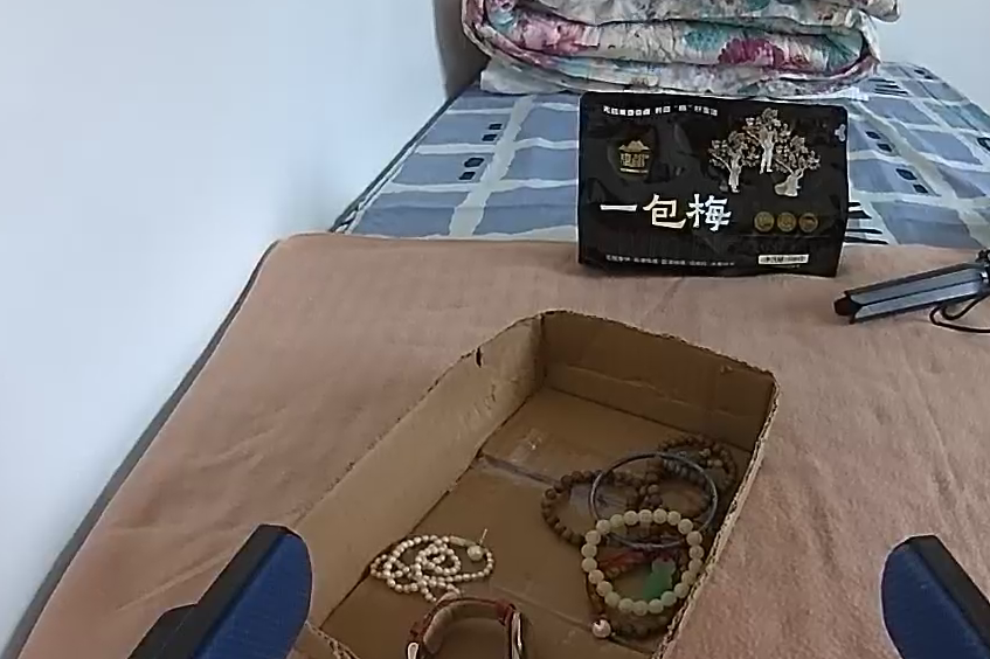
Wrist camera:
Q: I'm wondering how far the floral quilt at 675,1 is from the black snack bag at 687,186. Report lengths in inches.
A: 27
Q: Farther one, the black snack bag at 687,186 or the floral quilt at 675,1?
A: floral quilt
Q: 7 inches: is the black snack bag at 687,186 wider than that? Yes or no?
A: No
